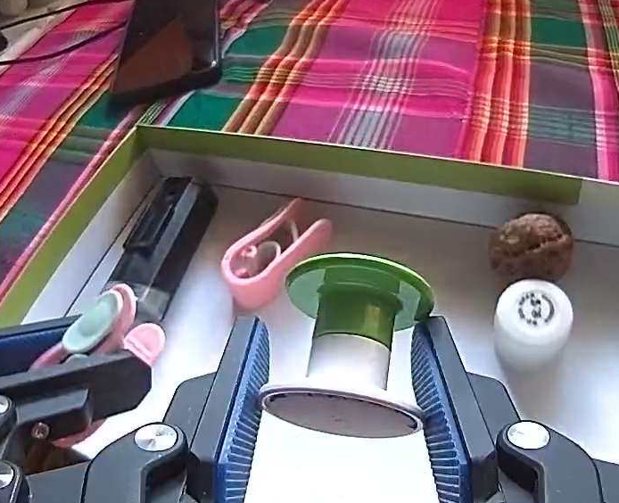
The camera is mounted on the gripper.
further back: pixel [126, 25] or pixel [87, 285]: Pixel [126, 25]
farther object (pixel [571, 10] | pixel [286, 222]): Pixel [571, 10]
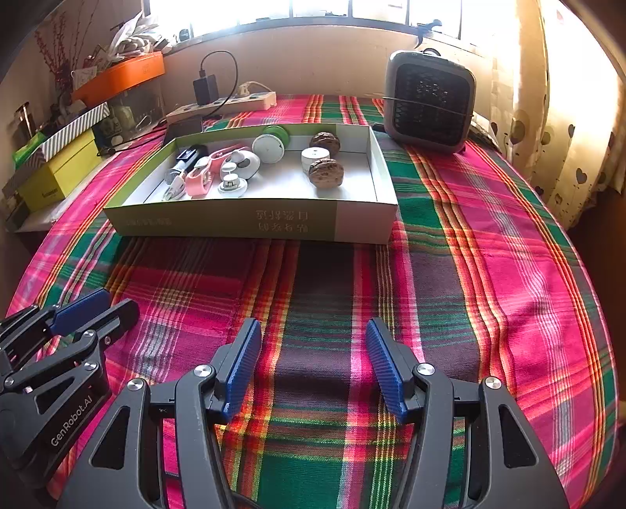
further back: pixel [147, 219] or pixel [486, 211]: Pixel [486, 211]
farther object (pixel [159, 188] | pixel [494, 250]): Pixel [159, 188]
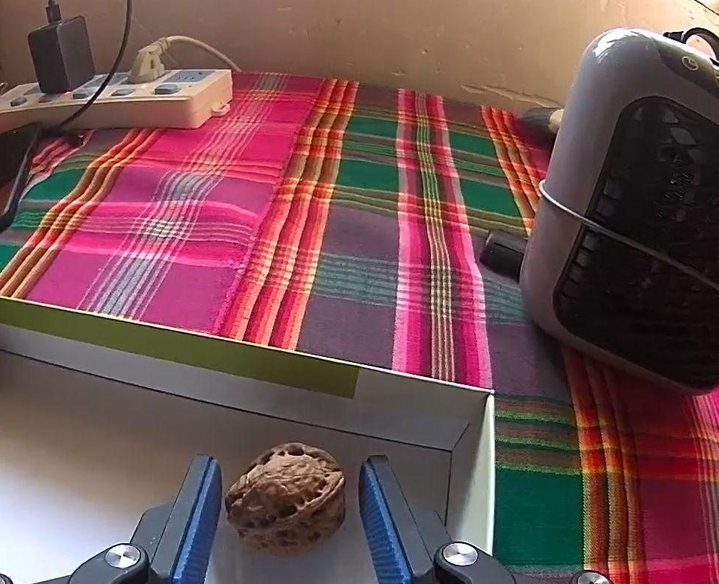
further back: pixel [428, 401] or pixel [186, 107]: Pixel [186, 107]
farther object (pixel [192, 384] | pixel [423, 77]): Pixel [423, 77]
